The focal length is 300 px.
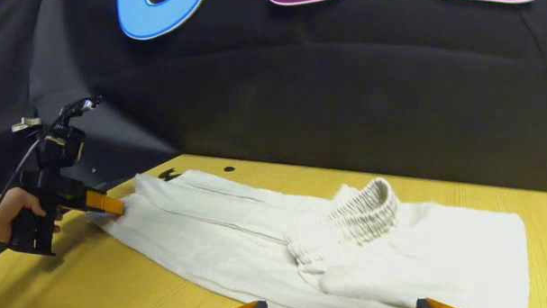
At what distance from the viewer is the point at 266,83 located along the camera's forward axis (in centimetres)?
48.2

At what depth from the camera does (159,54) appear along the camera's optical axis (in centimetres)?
55.5

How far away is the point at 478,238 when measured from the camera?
0.239 meters

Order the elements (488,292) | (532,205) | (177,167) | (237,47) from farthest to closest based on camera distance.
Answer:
(177,167) > (237,47) > (532,205) > (488,292)

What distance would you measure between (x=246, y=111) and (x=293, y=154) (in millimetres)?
131

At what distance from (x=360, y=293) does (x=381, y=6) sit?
38.4cm

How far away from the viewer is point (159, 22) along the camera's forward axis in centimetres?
49.5

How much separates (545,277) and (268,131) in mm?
513

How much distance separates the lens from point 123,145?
2.554 ft

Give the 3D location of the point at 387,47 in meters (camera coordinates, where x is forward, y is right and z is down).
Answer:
(0.348, 0.146, -0.170)

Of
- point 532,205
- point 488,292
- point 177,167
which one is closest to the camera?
point 488,292

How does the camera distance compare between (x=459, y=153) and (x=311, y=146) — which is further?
(x=311, y=146)

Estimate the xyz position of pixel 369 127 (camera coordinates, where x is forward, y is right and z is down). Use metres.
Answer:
(0.437, 0.151, -0.050)

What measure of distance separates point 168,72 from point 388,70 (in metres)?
0.442

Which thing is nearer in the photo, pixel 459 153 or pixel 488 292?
pixel 488 292

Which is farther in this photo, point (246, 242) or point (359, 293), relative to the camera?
point (246, 242)

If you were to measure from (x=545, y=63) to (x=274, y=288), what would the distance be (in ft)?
1.486

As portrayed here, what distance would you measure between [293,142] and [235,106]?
13.8 centimetres

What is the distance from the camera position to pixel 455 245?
0.239 metres

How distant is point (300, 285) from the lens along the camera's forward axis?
25.9 centimetres

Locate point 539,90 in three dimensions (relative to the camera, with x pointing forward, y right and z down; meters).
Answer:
(0.248, 0.335, -0.109)

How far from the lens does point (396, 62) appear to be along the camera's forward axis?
1.160 ft

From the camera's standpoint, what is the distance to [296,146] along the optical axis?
53.9cm
